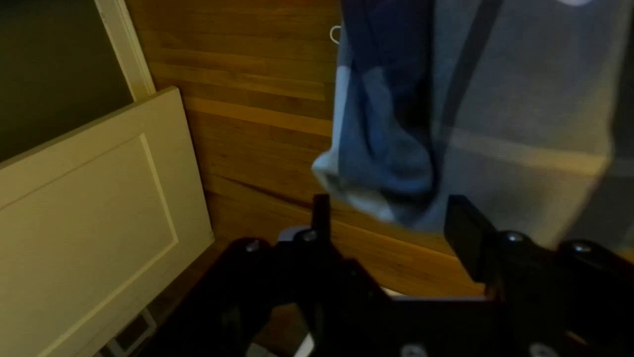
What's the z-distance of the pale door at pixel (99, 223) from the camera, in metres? Maybe 1.453 m.
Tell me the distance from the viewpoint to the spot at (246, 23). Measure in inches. 47.7 in from the camera.
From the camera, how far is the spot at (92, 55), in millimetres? 1431 mm or so.
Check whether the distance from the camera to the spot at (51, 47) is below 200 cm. Yep.
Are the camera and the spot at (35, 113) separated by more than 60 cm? Yep.
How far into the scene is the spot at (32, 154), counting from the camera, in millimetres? The spot at (32, 154) sits about 1134 mm away.
